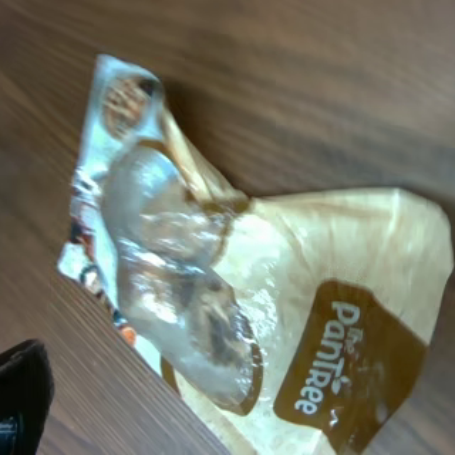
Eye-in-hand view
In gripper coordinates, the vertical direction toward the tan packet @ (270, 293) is down.
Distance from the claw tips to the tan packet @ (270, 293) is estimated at 106mm.
